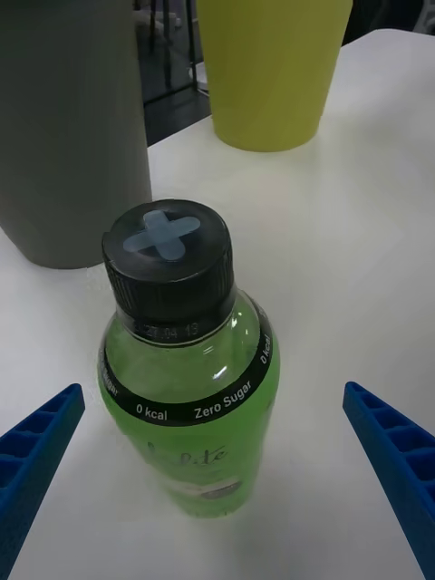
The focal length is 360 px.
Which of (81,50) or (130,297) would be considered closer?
(130,297)

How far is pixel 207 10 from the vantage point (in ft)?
1.259

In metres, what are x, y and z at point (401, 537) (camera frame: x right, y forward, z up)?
(0.109, 0.208, -0.145)

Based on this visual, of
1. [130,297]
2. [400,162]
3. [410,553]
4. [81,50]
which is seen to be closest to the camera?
[130,297]

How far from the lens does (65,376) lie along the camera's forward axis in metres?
0.287

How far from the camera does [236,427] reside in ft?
0.349

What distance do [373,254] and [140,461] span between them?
285 millimetres

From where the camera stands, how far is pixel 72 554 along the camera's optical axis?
0.212 metres

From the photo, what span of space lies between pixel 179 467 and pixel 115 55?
272mm

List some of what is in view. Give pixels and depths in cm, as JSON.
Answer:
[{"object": "bottle", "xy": [189, 390], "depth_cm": 9.7}]

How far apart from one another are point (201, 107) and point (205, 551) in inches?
93.01

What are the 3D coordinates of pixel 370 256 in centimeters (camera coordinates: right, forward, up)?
(15.4, 35.4, 3.5)

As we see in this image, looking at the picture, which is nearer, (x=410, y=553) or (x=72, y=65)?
(x=410, y=553)

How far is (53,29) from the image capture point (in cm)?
21.0

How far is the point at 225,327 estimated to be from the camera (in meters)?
0.096

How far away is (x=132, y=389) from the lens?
0.101 meters

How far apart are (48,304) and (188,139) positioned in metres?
0.322

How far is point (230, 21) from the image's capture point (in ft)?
1.224
